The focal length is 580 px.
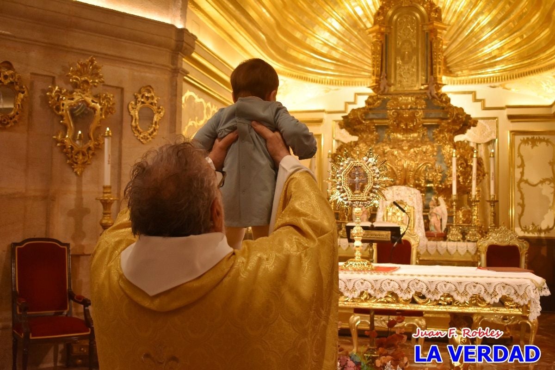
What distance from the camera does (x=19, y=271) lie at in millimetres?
4734

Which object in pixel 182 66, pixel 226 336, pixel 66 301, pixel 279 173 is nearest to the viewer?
pixel 226 336

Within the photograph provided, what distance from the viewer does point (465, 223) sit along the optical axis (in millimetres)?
9211

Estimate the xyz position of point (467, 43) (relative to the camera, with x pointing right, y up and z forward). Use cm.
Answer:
(347, 258, 1062)

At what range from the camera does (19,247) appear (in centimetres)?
479

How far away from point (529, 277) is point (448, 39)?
25.2 feet

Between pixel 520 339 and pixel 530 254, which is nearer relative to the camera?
pixel 520 339

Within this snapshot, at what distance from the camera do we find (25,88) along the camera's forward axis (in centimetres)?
496

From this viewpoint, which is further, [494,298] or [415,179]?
[415,179]

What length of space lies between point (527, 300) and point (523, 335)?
1.19 metres

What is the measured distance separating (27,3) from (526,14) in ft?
26.0

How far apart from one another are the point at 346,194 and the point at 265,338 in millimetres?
2932

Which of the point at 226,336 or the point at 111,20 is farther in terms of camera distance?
the point at 111,20

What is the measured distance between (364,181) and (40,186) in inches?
112

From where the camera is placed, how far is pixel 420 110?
380 inches

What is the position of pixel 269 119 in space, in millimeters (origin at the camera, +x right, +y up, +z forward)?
(-27, 218, 1939)

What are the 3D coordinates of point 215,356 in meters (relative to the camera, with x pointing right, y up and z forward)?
(-0.15, -0.42, 1.43)

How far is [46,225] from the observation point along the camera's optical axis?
203 inches

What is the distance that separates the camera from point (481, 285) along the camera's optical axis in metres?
3.93

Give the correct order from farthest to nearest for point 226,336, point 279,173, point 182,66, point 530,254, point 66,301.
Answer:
point 530,254 > point 182,66 > point 66,301 > point 279,173 > point 226,336

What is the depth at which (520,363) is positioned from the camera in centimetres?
494

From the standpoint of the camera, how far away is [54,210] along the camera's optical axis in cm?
518

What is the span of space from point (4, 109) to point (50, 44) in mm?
721
